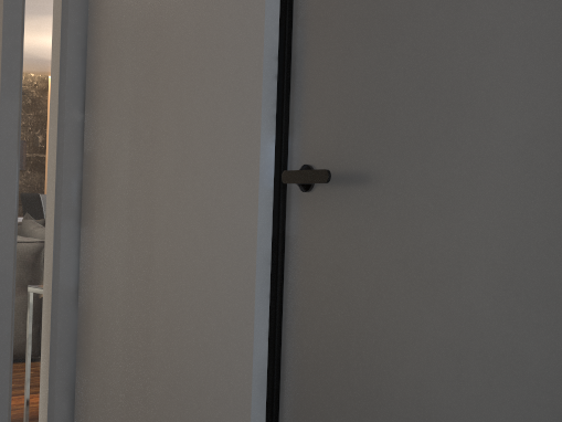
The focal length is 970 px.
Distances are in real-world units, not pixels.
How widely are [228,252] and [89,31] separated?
3.71ft

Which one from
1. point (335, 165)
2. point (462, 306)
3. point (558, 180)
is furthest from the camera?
point (335, 165)

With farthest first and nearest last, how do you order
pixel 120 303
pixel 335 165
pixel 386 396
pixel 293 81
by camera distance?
pixel 120 303
pixel 293 81
pixel 335 165
pixel 386 396

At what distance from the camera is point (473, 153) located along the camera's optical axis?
64.9 inches

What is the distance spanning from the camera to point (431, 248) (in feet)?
5.68

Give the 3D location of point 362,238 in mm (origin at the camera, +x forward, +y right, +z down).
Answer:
(1902, 160, 53)

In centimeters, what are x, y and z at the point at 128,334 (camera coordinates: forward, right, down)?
(271, -43, 34)

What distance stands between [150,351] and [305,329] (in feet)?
2.20

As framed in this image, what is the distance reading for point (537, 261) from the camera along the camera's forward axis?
1.52 m

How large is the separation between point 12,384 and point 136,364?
1.67 ft

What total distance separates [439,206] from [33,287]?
165cm

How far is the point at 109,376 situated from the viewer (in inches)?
111

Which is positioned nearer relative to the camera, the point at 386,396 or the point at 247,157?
the point at 386,396

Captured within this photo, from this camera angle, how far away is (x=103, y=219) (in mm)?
2895

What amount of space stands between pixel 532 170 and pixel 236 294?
871mm

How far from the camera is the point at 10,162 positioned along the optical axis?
2902mm

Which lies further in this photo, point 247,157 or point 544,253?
point 247,157

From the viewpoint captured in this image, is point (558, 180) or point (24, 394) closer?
point (558, 180)

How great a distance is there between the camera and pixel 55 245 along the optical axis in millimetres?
3023

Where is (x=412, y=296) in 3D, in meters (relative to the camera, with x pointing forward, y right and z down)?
(1.77, 0.24, 0.16)

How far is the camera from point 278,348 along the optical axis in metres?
2.13

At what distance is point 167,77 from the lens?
2.55 meters

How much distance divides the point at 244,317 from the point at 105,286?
82 centimetres
